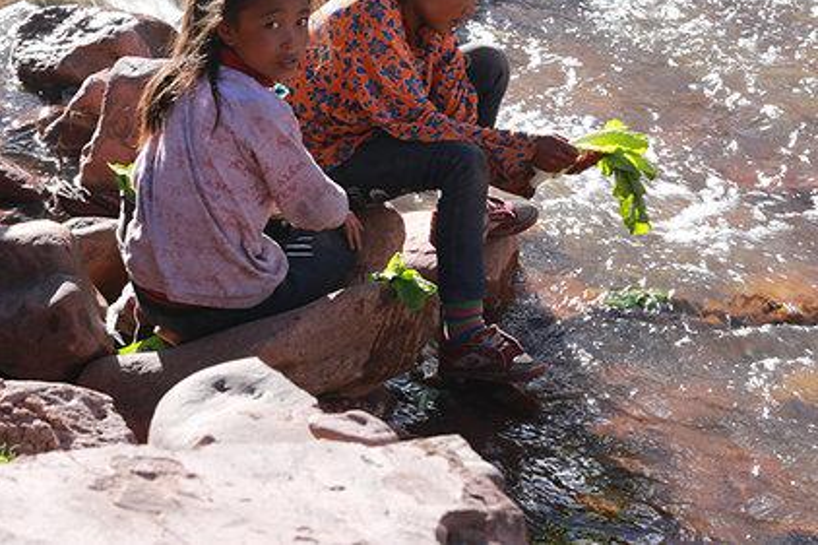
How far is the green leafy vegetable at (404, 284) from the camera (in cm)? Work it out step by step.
Endpoints: (385, 265), (426, 302)
Actual size ≈ 14.3 cm
Apparent size = √((426 - 385)² + (302 - 265)²) = 55 px
Focal length ≈ 1810 px
Distance = focal length · actual size / apparent size = 1810 · 14.3 / 55 = 470.6 cm
